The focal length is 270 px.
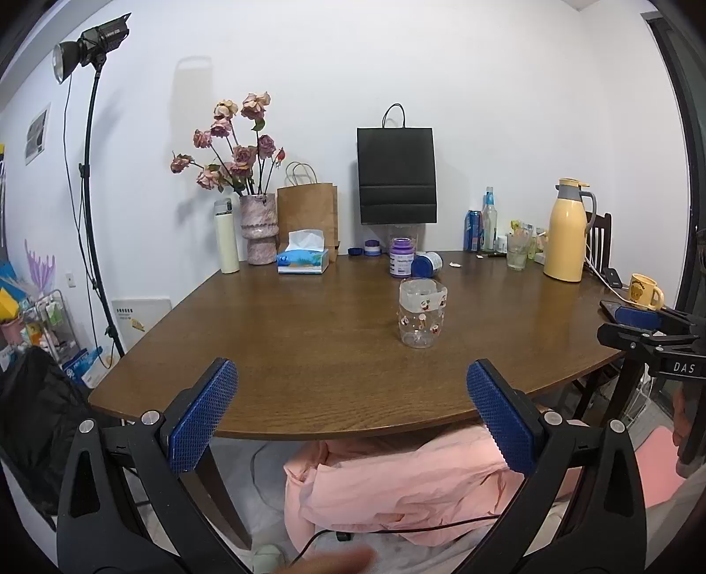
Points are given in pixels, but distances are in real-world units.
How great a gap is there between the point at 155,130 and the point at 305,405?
3.775 feet

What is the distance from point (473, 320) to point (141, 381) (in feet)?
1.84

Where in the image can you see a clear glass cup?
[422, 314]

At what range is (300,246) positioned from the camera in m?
0.80

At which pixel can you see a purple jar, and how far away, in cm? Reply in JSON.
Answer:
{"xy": [402, 258], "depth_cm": 69.3}

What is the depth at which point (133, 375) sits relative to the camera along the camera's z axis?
0.30 meters

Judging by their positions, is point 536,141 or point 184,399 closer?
point 184,399

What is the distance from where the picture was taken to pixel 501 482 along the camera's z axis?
0.731 feet

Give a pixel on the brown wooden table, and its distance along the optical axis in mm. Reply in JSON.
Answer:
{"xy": [287, 336], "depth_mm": 435}

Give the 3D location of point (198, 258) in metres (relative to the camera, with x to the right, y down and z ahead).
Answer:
(-0.595, -0.088, 0.953)

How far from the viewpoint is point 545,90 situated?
778 mm

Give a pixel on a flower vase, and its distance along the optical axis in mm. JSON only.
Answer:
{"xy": [258, 230], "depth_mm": 832}

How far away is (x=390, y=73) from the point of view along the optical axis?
776 millimetres

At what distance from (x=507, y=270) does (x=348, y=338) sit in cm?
60.1

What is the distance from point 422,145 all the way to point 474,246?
1.445ft

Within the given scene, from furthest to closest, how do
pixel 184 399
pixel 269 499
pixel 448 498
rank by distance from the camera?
pixel 269 499
pixel 448 498
pixel 184 399

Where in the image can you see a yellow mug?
(644, 289)

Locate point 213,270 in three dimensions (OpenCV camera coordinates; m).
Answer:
(-0.530, -0.042, 0.971)

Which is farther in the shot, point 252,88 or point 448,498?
point 252,88

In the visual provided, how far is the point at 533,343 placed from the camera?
36.9cm

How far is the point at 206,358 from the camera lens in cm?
36.4

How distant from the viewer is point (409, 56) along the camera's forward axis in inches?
29.52

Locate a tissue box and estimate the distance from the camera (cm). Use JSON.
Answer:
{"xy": [303, 261], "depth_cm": 74.5}
